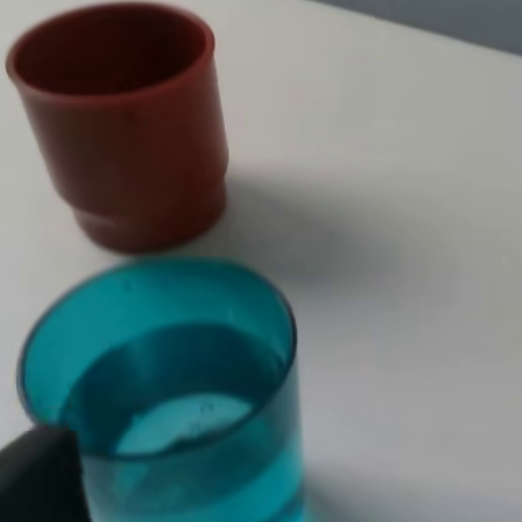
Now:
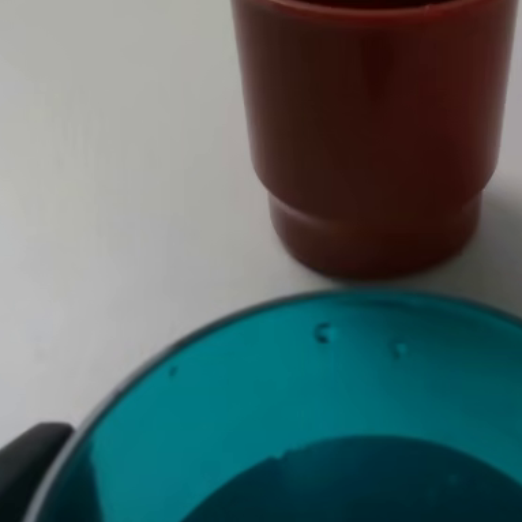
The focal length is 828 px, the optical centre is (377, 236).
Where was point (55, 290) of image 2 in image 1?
out of view
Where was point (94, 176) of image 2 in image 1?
out of view
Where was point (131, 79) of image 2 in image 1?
out of view
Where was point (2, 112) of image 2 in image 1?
out of view
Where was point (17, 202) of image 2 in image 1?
out of view
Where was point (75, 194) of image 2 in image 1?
out of view
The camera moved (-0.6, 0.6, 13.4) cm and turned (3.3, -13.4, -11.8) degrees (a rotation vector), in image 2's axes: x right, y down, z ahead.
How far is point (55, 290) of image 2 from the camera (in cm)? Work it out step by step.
In image 1: out of view, so can't triangulate
Depth ~ 24.5 cm
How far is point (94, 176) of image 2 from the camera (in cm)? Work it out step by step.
In image 1: out of view, so can't triangulate
Depth ~ 28.5 cm
